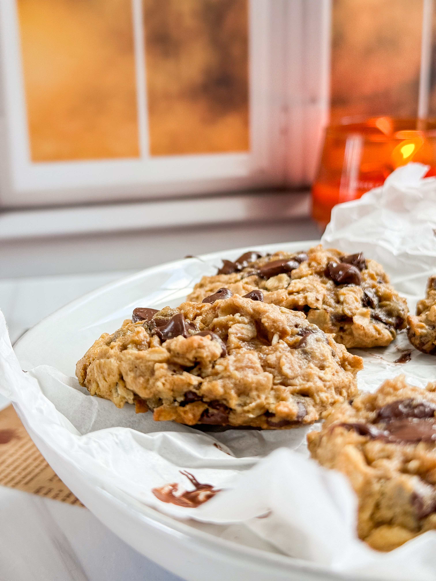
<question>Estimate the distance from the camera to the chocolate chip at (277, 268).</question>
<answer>~28.7 cm</answer>
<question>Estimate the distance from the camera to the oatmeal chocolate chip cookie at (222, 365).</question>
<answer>~22.9 cm</answer>
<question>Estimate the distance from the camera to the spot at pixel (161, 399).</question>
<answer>~23.0 cm</answer>
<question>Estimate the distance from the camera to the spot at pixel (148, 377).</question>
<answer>~22.7 cm</answer>
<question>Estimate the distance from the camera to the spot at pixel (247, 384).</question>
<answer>~22.6 cm</answer>
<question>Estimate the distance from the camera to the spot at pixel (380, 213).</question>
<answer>~34.9 cm</answer>
